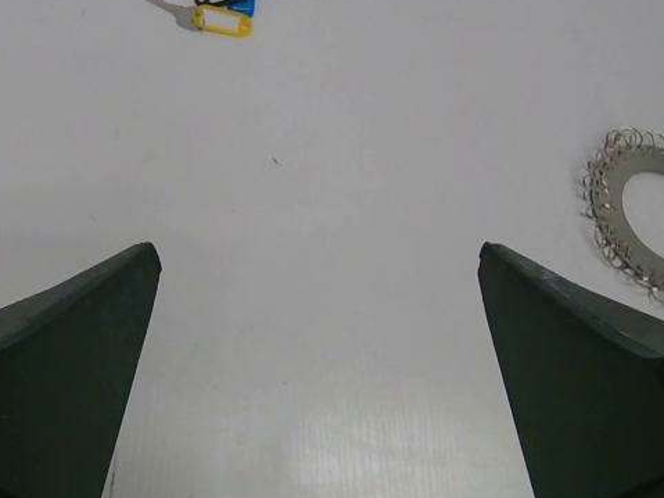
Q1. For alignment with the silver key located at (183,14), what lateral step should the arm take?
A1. Something like 11.3 cm to the left.

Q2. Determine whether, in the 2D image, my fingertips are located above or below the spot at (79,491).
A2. The fingertips appear above the spot at (79,491) in the 2D image.

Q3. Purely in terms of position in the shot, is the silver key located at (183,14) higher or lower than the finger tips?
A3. In the shot, the silver key located at (183,14) appears higher than the finger tips.

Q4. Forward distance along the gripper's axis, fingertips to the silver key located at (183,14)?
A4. 31.0 cm or so.

